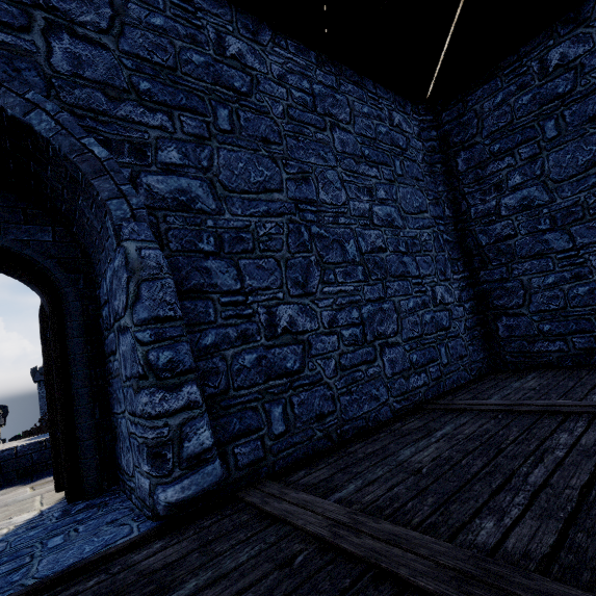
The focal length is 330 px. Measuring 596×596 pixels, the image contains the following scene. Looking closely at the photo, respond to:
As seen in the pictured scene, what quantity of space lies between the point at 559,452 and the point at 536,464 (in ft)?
0.96

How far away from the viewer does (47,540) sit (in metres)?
2.84

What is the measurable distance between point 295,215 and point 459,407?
3384 mm

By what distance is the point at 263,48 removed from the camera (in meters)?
4.76

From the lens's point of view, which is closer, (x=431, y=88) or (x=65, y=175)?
(x=65, y=175)

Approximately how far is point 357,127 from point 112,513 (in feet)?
20.3

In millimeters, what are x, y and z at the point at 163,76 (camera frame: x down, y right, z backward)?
(-2394, -1446, -3714)

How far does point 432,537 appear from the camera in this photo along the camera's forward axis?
189 cm

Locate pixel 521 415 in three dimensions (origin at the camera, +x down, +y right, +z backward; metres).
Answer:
(1.34, 2.55, -3.67)

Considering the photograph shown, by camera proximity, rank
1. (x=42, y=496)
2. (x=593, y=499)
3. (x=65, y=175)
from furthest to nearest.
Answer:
(x=42, y=496)
(x=65, y=175)
(x=593, y=499)

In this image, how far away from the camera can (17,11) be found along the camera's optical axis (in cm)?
301

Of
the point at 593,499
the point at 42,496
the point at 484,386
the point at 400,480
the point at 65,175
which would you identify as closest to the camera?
the point at 593,499

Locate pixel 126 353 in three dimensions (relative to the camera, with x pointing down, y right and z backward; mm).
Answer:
(491, -1515, -2990)

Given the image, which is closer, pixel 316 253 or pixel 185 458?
pixel 185 458

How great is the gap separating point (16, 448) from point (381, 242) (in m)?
6.83

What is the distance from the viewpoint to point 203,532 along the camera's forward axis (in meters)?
2.51

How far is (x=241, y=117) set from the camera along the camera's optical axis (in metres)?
4.24

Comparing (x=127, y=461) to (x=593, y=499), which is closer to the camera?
(x=593, y=499)

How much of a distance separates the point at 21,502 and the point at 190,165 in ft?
14.5

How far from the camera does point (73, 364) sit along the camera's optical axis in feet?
12.0

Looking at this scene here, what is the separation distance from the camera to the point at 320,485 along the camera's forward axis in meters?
2.91

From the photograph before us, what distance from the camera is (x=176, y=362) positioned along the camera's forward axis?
2847 millimetres

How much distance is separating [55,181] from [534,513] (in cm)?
462
